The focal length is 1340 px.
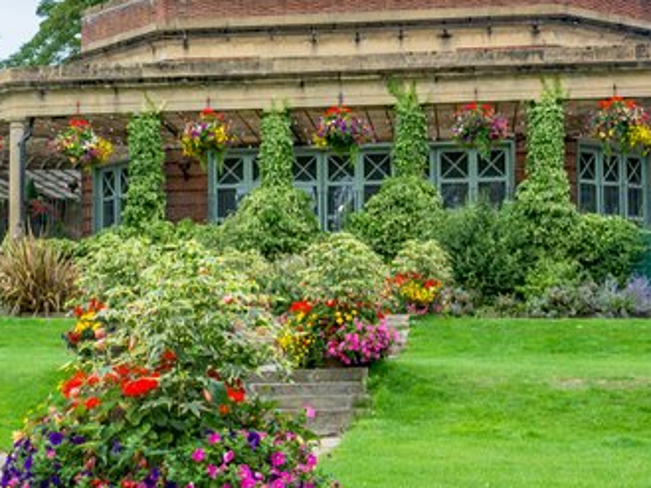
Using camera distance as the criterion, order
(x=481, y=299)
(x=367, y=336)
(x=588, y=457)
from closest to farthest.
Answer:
(x=588, y=457) < (x=367, y=336) < (x=481, y=299)

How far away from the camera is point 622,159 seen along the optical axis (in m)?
26.0

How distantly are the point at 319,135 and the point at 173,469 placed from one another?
17.8 m

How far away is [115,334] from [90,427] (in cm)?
52

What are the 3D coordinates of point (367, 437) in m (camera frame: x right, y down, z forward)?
(0.33, 1.56, 10.84)

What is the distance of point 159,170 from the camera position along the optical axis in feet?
77.9

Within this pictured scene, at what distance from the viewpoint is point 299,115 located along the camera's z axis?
80.8ft

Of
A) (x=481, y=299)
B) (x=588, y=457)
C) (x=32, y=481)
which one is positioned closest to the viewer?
(x=32, y=481)

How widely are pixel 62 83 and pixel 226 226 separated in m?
4.58

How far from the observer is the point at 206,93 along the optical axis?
23.7 meters

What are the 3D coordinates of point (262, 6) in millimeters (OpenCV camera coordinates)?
(-1348, -5038, 28490)

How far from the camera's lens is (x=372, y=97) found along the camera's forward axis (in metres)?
23.5

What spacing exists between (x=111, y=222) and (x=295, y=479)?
2200cm

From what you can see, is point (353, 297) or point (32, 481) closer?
point (32, 481)

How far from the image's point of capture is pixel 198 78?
23615 mm

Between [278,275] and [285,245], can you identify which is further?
[285,245]

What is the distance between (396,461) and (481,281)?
11.5m

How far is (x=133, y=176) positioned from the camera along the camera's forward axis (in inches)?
930

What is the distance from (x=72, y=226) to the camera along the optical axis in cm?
2885

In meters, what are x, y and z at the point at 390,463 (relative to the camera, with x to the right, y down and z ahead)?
(0.44, 1.49, 9.17)

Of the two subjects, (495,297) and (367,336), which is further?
(495,297)

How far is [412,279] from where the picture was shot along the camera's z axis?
19290 millimetres

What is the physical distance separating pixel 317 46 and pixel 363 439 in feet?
61.0
